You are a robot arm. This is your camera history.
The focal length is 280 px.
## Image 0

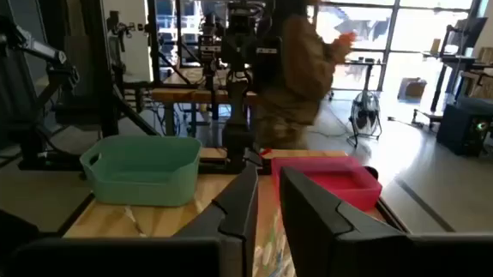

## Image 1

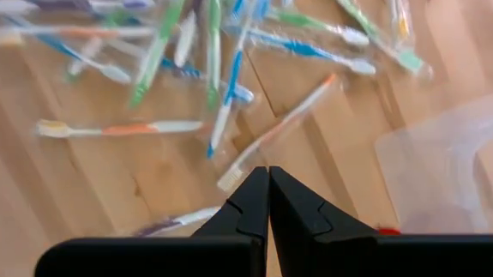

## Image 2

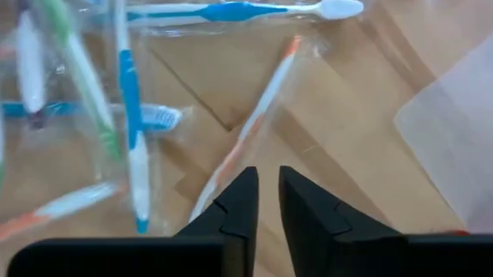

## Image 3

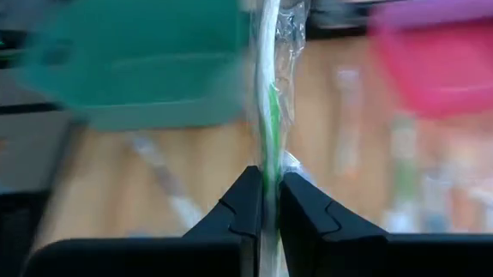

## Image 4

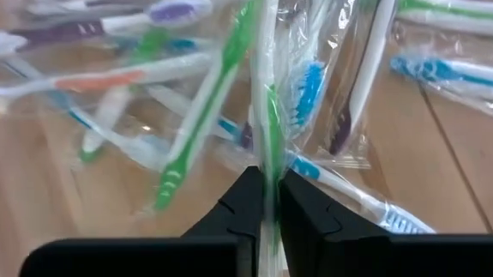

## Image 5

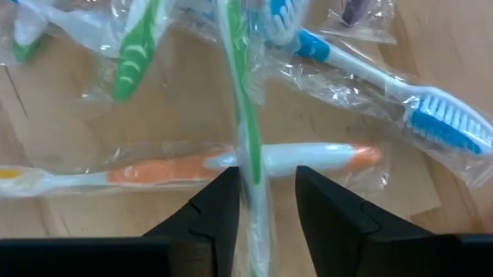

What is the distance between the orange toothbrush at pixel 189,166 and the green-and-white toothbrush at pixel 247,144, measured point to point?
Best guess: 0.03 metres.
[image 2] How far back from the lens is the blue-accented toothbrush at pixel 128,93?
Estimated at 0.17 metres.
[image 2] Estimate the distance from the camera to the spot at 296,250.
The depth is 0.08 metres.
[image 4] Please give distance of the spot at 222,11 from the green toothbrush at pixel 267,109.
approx 0.06 metres
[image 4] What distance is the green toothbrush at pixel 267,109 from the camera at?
Roughly 0.13 metres.
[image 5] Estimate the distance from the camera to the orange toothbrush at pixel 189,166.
0.12 metres or so.
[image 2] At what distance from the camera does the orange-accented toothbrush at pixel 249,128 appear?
Estimated at 0.19 metres.
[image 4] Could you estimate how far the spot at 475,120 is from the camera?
Roughly 0.13 metres.
